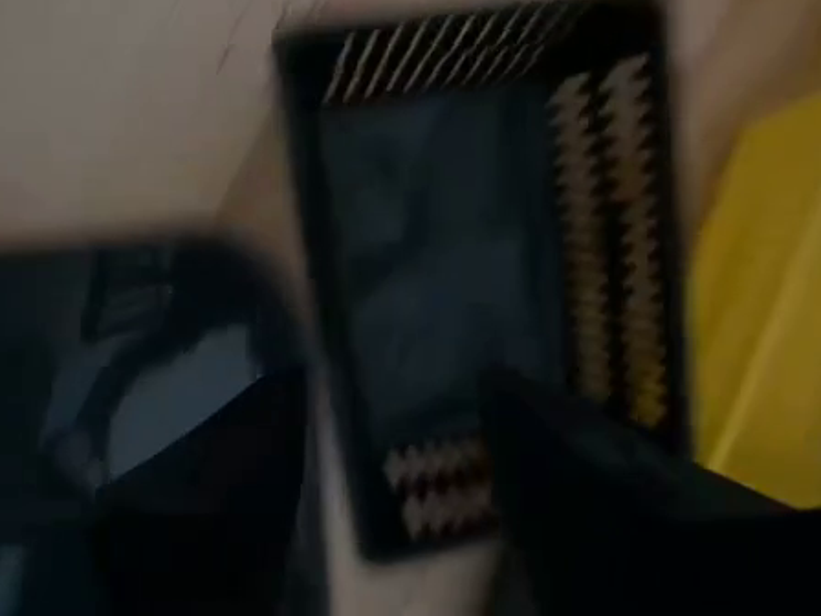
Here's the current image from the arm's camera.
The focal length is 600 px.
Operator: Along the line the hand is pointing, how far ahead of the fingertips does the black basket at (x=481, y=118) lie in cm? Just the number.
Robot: 12
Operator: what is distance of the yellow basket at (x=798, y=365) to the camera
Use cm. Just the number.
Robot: 26
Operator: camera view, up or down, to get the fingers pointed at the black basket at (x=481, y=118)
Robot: up
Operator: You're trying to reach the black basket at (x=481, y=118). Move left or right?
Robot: right
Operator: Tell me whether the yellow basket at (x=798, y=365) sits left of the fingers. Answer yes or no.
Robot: No
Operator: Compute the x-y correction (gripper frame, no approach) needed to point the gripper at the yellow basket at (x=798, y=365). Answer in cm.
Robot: right: 19; down: 6
